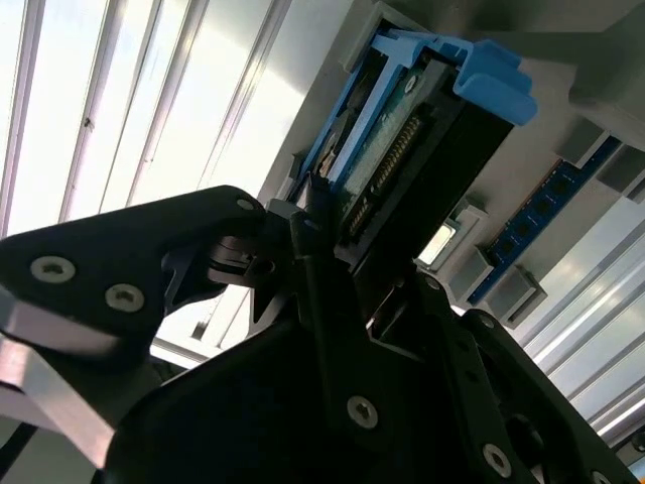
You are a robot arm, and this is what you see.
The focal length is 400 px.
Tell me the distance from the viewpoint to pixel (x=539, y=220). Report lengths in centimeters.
24.4
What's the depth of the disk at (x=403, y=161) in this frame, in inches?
3.8
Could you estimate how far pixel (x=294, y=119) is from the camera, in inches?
9.7
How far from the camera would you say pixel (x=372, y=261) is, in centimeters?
10.7
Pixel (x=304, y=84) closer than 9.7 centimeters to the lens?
No
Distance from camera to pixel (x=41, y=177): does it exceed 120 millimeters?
Yes
